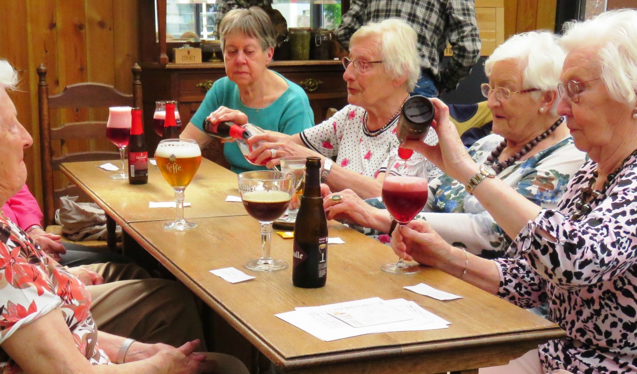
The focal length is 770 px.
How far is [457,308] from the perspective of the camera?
4.72ft

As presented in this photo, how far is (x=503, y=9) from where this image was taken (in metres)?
5.40

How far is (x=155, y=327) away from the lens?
7.08 feet

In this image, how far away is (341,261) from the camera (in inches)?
67.2

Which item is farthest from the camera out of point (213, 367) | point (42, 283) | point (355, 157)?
point (355, 157)

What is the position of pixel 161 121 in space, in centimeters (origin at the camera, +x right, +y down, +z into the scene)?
(-62, -26, 298)

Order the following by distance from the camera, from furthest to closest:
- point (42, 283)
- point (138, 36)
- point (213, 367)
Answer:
point (138, 36) → point (213, 367) → point (42, 283)

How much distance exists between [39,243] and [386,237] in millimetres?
1063

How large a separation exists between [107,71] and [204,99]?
1.06 metres

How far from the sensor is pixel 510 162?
6.98ft

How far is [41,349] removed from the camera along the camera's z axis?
1.25m

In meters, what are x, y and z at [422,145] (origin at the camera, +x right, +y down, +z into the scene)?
(0.25, -0.10, 1.92)

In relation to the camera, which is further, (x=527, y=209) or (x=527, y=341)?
(x=527, y=209)

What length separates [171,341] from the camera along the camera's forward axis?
2193mm

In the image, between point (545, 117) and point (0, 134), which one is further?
point (545, 117)

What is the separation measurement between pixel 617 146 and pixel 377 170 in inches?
40.5

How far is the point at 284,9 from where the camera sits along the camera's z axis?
15.8 feet

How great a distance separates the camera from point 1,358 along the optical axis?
1267 mm

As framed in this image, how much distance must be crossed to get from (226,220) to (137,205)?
36cm

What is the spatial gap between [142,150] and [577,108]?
154 cm

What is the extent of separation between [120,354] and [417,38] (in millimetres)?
2651

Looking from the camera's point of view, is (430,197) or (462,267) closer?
(462,267)

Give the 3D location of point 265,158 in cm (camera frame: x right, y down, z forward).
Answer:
(-17, -9, 247)
